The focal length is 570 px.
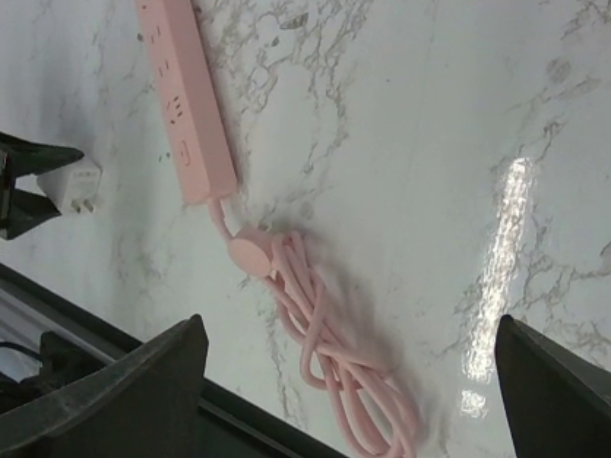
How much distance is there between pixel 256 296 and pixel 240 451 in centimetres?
13.5

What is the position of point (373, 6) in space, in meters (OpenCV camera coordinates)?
(0.045, -0.144, 0.374)

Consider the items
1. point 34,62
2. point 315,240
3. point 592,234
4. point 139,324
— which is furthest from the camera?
point 34,62

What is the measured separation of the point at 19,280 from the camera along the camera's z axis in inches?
28.63

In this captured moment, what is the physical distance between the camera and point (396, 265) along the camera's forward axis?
1.226ft

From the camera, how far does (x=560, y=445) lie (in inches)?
3.84

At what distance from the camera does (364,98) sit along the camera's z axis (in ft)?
1.253

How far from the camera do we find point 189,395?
13.8 cm

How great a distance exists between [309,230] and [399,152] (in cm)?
9.3

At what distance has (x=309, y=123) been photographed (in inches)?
16.30

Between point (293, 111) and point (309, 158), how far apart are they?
37 mm

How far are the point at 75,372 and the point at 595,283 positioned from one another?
1.738 ft

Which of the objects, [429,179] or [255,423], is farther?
[255,423]

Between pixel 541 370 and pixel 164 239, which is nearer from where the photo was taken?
pixel 541 370

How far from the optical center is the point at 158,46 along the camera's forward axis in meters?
0.467

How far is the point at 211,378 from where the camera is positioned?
1.644ft

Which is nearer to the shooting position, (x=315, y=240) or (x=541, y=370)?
(x=541, y=370)

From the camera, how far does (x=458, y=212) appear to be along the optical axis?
34.3cm

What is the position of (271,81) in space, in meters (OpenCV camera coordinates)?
(-0.025, -0.110, 0.434)

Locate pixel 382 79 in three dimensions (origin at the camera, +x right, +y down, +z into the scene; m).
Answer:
(0.050, -0.097, 0.373)

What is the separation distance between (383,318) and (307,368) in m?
0.061

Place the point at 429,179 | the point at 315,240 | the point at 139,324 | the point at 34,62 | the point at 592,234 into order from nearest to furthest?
the point at 592,234
the point at 429,179
the point at 315,240
the point at 139,324
the point at 34,62

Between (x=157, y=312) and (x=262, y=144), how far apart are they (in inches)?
8.01
